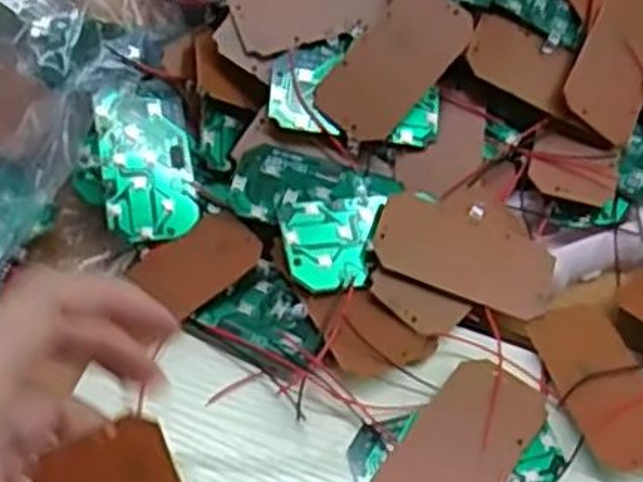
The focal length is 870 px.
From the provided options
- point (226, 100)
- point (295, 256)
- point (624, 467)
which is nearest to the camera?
point (624, 467)

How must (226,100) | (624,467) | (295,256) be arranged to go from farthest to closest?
(226,100) > (295,256) > (624,467)

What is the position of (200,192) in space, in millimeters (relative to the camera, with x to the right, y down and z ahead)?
(-52, -21, 377)

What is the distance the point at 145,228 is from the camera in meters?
0.36

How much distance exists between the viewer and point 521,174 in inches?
14.87

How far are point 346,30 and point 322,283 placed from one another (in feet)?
0.40

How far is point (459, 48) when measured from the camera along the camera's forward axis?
0.38 meters

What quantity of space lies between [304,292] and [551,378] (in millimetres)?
100

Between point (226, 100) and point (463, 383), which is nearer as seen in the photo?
point (463, 383)

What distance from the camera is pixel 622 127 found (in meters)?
0.38

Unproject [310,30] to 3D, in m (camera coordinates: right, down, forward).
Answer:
(-0.005, -0.093, 0.386)

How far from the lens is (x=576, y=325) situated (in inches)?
13.46

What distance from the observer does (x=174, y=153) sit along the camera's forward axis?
379mm

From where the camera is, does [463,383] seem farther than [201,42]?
No

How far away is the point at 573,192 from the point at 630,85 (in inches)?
2.40

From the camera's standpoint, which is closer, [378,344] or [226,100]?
[378,344]

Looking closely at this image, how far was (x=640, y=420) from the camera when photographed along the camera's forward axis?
0.32 meters

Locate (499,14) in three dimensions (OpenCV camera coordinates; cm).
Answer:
(8.0, -10.2, 39.2)

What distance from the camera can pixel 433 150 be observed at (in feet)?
1.25

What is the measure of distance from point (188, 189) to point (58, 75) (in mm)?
71

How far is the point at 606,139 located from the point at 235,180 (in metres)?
0.16

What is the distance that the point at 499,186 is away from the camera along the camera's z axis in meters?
0.38

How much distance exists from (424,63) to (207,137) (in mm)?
100
